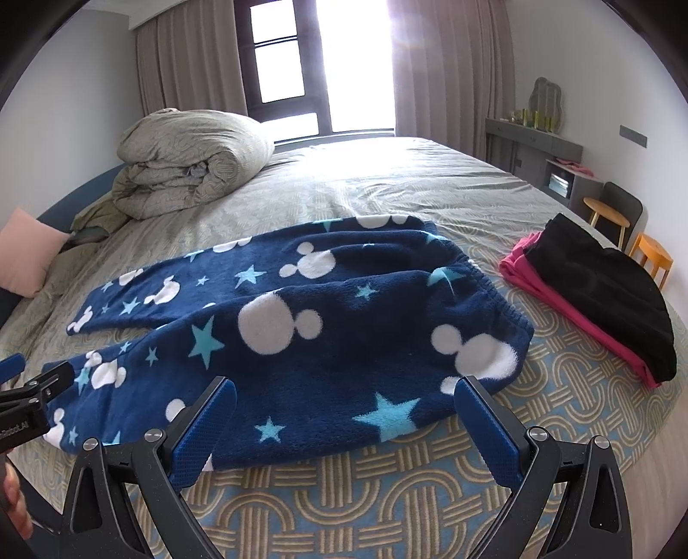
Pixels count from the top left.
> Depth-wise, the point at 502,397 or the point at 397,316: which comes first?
the point at 502,397
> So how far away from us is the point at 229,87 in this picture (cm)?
~159.9 cm
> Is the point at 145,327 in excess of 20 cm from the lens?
yep
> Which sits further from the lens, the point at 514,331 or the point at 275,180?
the point at 275,180
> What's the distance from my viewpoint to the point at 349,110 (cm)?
~214.9 cm
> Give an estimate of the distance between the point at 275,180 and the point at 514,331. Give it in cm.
~90.9 cm
